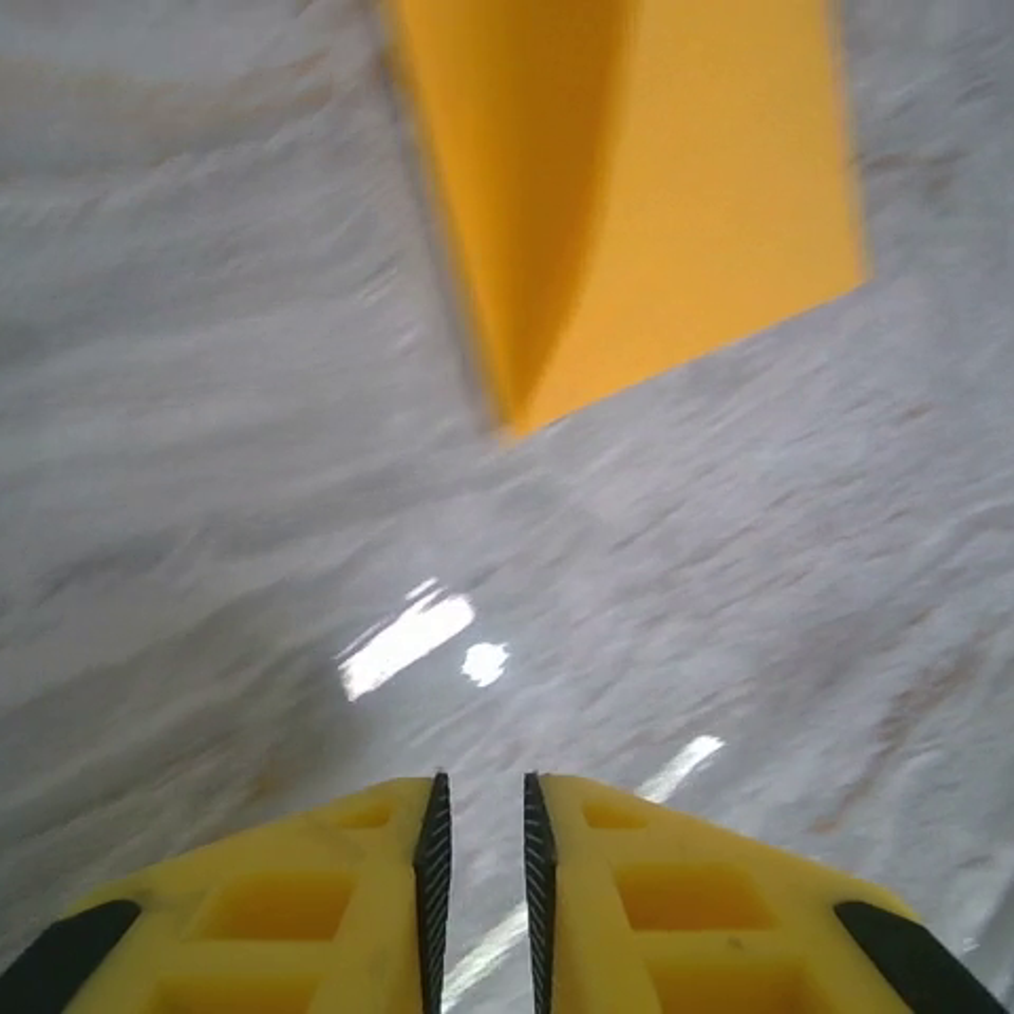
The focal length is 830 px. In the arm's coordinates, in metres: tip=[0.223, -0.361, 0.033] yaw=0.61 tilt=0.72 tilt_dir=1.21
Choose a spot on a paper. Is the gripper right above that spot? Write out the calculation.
Paper: at (677, 191)
Going straight down, the gripper lands at: (395, 764)
Error right in the picture ≈ 0.050 m
Error up in the picture ≈ 0.082 m
Picture right, in the arm's axes = (cos(yaw), sin(yaw)) = (cos(0.61), sin(0.61)) = (0.820, 0.573)
Picture up, in the arm's axes = (-sin(yaw), cos(yaw)) = (-0.573, 0.820)
Move = error right * picture right + error up * picture up = 0.050 * (0.820, 0.573) + 0.082 * (-0.573, 0.820) = (-0.006, 0.096) m
New position = tip + move = (0.223, -0.361) + (-0.006, 0.096) = (0.217, -0.265) m
Length of the move = sqrt((-0.006)^2 + 0.096^2) = 0.096 m
Lined up (within 0.02 m)? 0.096 >= 0.02, so no
